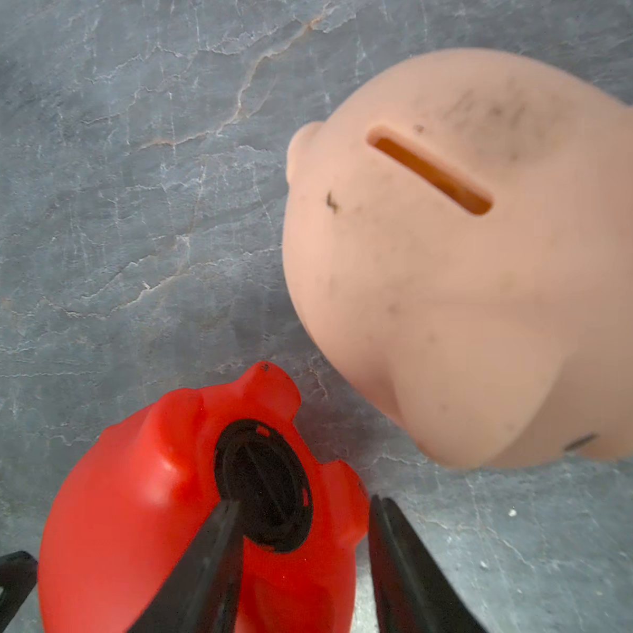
Query: Move the jaws to point at the peach-tan piggy bank: how far each way? (in cm) Format: JSON Use signs: + is left and up.
Result: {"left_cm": -3.3, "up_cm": 7.1}
